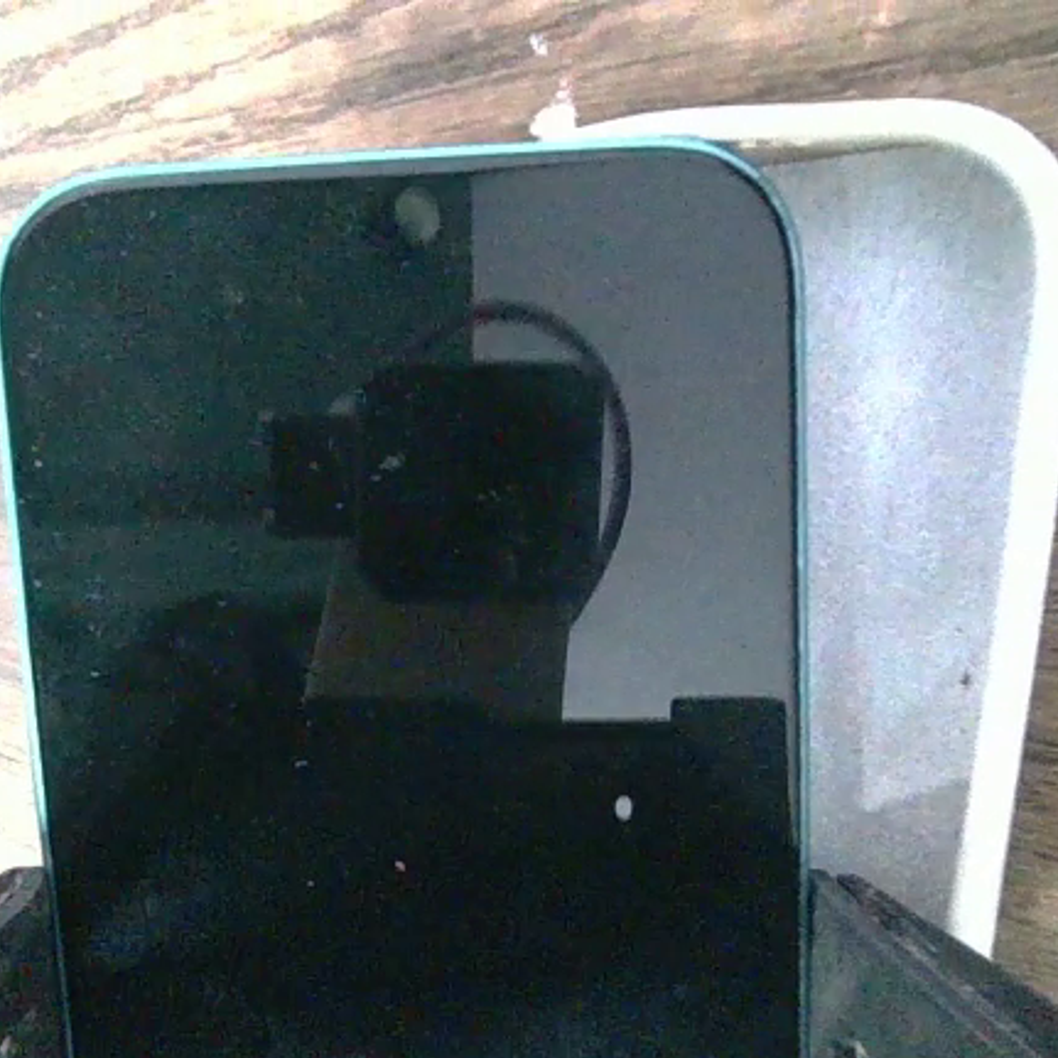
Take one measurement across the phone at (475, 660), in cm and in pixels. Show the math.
Real size ≈ 6.9 cm
Endpoints: (28, 665), (801, 657)
Size in pixels = sqrt((801 - 28)^2 + (665 - 657)^2) = 773 px
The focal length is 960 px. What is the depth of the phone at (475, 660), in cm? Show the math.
Distance = focal length * real size / size in pixels = 960 * 6.9 / 773 = 8.6 cm
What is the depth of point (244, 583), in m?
0.085
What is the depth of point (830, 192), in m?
0.087
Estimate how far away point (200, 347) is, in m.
0.082
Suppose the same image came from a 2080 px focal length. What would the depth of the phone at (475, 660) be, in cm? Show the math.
Distance = focal length * real size / size in pixels = 2080 * 6.9 / 773 = 18.6 cm
